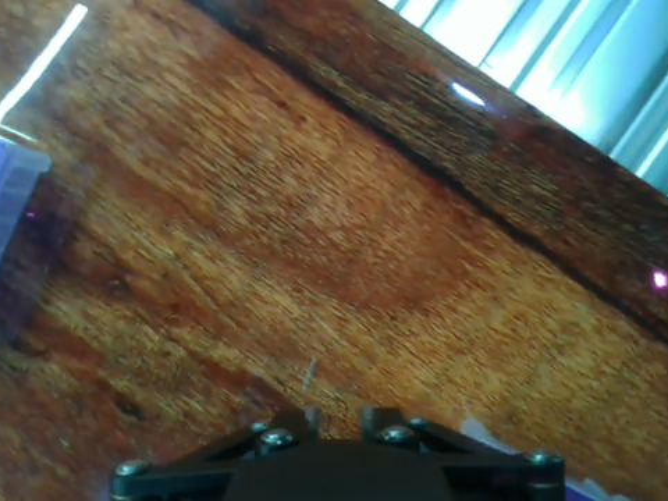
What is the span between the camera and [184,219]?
364 mm

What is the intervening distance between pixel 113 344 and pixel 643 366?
0.297 meters

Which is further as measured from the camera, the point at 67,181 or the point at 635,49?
the point at 67,181

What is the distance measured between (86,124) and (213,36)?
89mm

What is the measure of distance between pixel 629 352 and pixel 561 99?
0.145 m

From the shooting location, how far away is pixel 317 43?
1.175 feet

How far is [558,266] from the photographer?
346 millimetres

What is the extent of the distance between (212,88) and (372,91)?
0.092 metres

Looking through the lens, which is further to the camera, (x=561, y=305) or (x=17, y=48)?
(x=17, y=48)

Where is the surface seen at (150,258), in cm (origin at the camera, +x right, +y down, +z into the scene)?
(-10.5, 0.4, 36.5)

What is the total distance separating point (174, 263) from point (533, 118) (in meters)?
0.219

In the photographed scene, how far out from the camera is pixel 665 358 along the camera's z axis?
341 mm

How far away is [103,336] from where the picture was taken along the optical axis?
367mm

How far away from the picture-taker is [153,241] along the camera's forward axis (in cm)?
36.5

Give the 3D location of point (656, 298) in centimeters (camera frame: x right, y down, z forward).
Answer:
(17.6, 2.6, 34.2)

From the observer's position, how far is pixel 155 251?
1.197ft

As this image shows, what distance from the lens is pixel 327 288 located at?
1.171 ft

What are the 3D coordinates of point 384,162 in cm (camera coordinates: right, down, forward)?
(2.9, -5.0, 35.5)

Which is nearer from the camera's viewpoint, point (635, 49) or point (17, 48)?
point (635, 49)

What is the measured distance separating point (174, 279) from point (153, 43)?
13.6 centimetres

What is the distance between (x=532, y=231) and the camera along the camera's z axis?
0.348 metres
